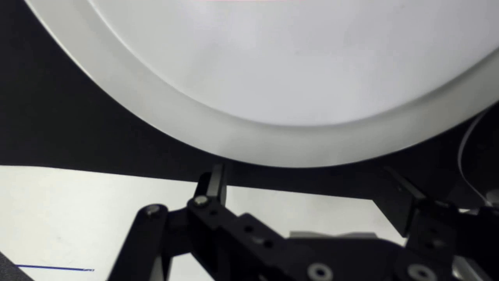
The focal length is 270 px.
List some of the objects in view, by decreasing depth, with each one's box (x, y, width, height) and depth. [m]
- white paper sheet: [0, 166, 404, 115], 0.198 m
- white plate: [27, 0, 472, 167], 0.129 m

